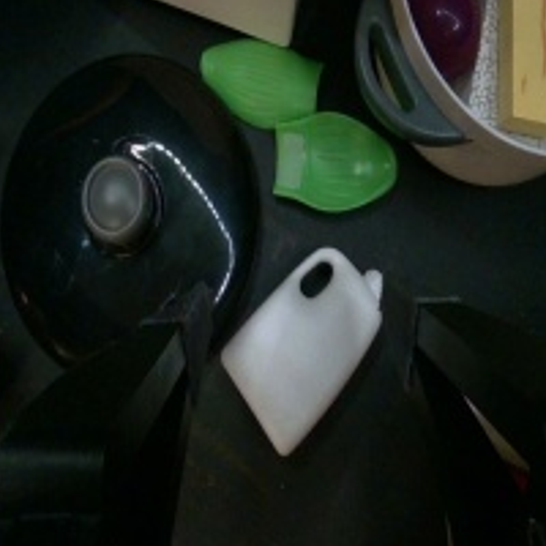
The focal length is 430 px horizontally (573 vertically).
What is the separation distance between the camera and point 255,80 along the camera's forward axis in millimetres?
261

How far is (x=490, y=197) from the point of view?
0.269 meters

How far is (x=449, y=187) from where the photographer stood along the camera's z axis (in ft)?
0.883

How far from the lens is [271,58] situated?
0.262 m

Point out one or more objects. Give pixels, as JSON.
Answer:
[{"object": "white bowl", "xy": [484, 66]}, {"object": "black pan lid", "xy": [121, 197]}, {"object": "small white bottle", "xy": [312, 345]}]
